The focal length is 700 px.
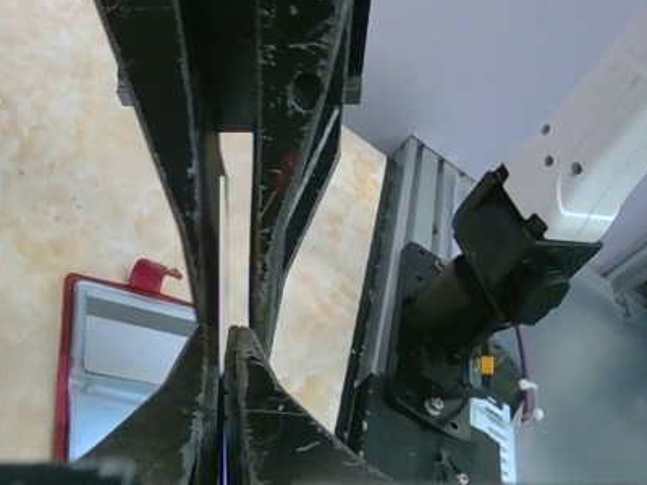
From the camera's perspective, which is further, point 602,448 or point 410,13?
point 410,13

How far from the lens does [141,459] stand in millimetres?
77

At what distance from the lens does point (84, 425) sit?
0.34 metres

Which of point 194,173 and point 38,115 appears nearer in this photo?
point 194,173

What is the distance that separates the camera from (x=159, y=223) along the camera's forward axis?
47.9 cm

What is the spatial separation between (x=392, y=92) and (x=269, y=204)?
0.65 meters

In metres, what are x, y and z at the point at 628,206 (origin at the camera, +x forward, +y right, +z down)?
(0.830, 0.334, -0.040)

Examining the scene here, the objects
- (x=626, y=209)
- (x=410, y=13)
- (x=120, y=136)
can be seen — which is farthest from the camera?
(x=626, y=209)

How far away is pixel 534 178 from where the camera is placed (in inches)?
18.81

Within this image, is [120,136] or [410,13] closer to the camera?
[120,136]

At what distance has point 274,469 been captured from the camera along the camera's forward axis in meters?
0.07

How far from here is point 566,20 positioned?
740mm

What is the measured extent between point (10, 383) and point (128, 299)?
85 millimetres

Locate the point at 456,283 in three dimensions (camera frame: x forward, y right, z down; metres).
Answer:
(0.534, 0.096, 0.031)

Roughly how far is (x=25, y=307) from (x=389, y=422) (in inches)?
9.94

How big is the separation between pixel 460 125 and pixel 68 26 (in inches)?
17.51

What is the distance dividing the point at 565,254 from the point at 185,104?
0.37 m

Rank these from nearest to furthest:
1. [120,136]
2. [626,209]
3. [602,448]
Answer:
1. [120,136]
2. [602,448]
3. [626,209]

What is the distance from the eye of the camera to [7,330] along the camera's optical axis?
35.2 cm

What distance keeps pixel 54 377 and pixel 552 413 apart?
0.42 meters

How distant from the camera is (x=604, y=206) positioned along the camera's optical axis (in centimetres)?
46.5

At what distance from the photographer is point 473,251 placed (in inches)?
20.20

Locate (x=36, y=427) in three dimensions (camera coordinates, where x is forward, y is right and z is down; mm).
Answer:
(327, -141, 92)
